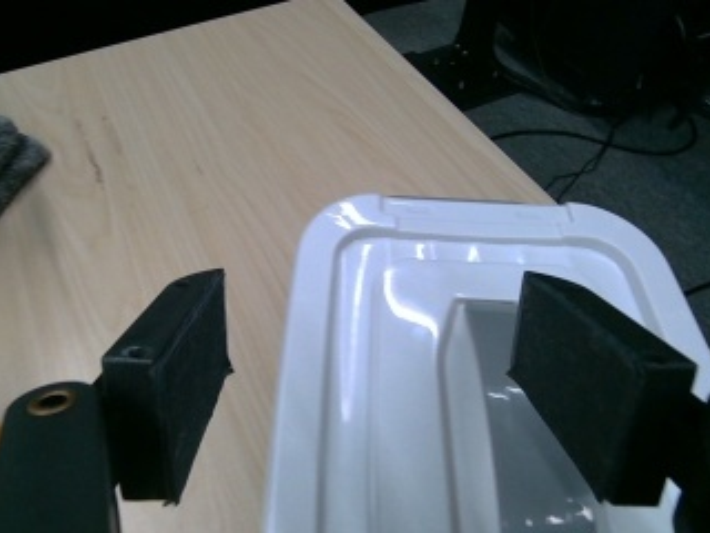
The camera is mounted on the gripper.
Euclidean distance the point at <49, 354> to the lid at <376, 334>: 25 cm
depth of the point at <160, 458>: 7 cm
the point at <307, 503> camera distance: 16 cm
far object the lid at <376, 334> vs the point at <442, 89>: the point at <442, 89>
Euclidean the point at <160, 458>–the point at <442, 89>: 164 cm
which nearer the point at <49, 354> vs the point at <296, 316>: the point at <296, 316>
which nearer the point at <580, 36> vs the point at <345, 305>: the point at <345, 305>
